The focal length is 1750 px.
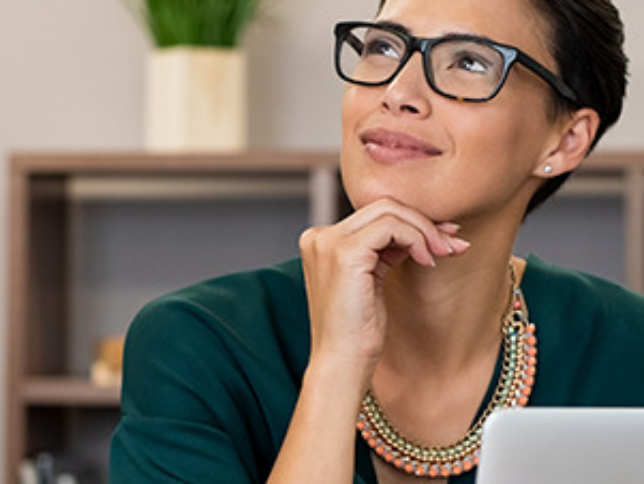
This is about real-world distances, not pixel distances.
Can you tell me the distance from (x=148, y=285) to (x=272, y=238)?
9.7 inches

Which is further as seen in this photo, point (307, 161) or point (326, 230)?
point (307, 161)

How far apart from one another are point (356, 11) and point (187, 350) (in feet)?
6.11

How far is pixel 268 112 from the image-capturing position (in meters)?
3.17

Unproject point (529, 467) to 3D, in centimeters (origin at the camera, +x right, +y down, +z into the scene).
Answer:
(11, 11, 89)

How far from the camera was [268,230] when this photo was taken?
3177mm

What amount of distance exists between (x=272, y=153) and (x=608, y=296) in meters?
1.36

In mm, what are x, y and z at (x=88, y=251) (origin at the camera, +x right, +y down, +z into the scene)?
(-429, 18, 3199)

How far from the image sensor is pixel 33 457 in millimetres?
2955

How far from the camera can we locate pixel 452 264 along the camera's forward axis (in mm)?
1471

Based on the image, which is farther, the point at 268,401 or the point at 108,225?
the point at 108,225

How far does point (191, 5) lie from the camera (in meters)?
2.93

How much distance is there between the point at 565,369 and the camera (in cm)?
149

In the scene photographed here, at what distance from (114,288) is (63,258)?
0.36ft

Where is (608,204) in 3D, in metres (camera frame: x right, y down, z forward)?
(0.51, -0.07, 3.11)

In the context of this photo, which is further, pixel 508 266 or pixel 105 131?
pixel 105 131

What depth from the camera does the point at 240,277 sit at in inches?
57.8

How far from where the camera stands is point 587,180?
3.01 meters

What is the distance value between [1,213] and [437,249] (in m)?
2.00

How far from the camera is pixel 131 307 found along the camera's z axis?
10.5 ft

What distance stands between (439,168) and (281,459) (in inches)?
10.8
